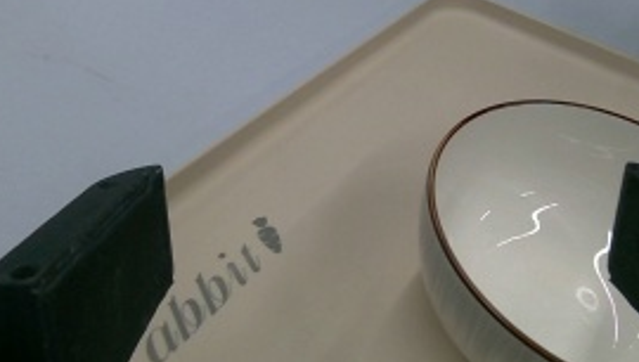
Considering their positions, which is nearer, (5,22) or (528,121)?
(528,121)

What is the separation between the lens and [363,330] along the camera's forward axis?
197 millimetres

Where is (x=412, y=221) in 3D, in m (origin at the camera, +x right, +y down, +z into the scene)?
(0.043, 0.018, 0.234)

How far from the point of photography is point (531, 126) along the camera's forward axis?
19.1cm

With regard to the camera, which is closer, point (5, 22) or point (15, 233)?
point (15, 233)

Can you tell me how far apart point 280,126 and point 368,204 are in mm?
64

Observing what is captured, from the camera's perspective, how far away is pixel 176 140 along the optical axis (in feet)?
0.849

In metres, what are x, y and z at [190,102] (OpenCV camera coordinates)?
(-0.070, -0.043, 0.279)

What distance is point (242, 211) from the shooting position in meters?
0.229

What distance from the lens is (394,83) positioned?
0.301m

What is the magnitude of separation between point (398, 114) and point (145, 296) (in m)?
0.219

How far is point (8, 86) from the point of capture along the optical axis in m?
0.275

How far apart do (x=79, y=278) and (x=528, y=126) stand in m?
0.170

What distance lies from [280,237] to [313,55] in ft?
0.464

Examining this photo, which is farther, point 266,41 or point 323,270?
point 266,41

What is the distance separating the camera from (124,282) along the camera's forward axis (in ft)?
0.252

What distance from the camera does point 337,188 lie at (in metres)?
0.243

